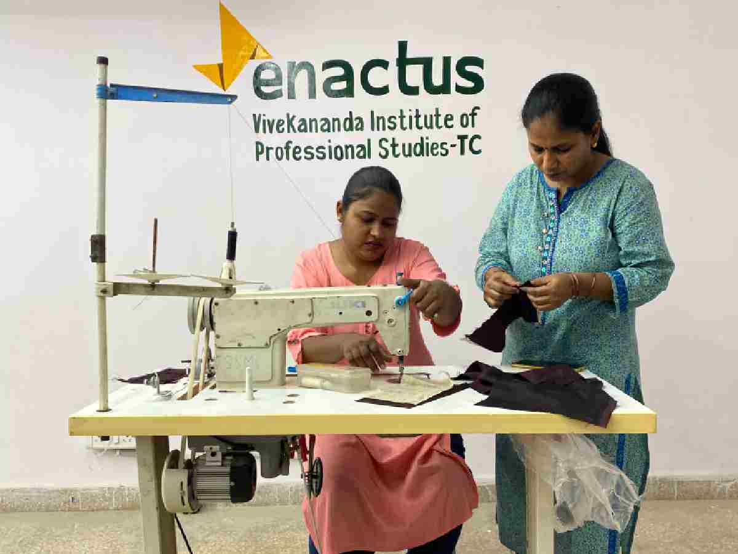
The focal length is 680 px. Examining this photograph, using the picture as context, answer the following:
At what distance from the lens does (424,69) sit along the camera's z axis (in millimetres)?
3082

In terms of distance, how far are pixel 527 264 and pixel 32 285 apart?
238cm

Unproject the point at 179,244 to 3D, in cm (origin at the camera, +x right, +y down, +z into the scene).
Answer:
(-89, -15, 317)

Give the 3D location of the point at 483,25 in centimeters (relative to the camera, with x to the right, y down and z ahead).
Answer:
(52, -114, 307)

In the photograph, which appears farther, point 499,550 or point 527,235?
point 499,550

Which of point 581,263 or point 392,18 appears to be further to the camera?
point 392,18

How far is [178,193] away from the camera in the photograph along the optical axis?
3162mm

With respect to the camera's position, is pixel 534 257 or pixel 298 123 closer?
pixel 534 257

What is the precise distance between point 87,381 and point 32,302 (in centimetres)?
45

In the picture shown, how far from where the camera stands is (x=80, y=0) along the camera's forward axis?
3082 mm

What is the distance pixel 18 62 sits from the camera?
3.11m

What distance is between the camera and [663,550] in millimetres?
2830

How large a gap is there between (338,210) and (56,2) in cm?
188

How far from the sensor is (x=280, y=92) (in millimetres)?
3102

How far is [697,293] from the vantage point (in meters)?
3.20

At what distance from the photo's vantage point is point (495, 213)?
2.20 metres

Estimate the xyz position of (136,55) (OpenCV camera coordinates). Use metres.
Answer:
(-1.07, -1.02, 3.11)

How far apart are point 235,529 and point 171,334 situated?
951 millimetres

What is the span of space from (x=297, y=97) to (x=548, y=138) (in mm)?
1540

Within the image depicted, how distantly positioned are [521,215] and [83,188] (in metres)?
2.11

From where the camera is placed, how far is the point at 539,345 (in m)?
2.06
